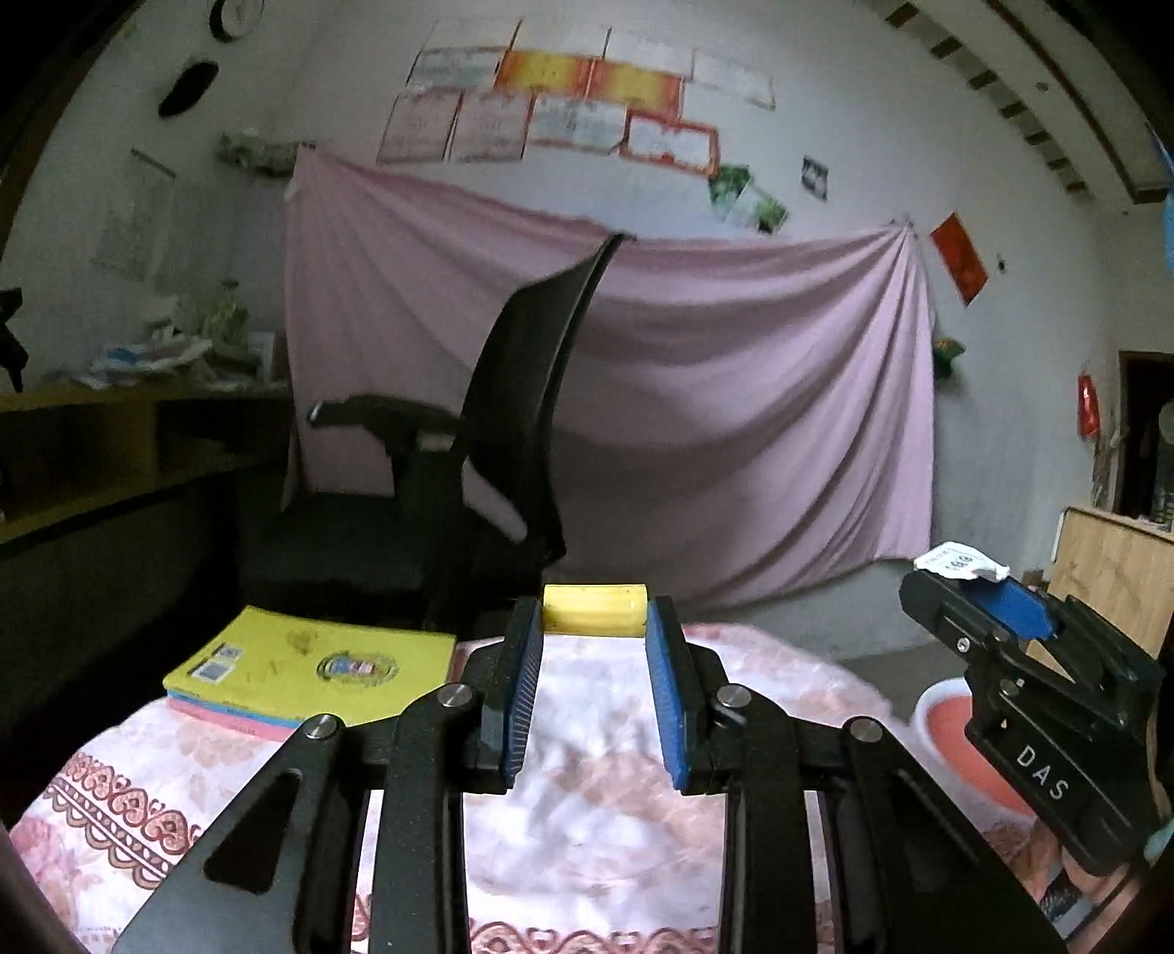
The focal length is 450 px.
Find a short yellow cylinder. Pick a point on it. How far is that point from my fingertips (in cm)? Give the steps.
Where the fingertips would meet: pixel (588, 612), depth ≈ 13.1 cm
Short yellow cylinder: pixel (593, 607), depth ≈ 12.4 cm
Ahead = object depth - fingertip depth = 12.4 - 13.1 = -0.7 cm
Right of the fingertips ≈ 0.2 cm
Down from the fingertips ≈ -0.3 cm
Total distance = √(ahead² + right² + down²) = √((-0.7)² + 0.2² + (-0.3)²) = 0.8 cm
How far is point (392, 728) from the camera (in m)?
0.073
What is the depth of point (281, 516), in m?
0.641
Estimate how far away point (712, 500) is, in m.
1.112
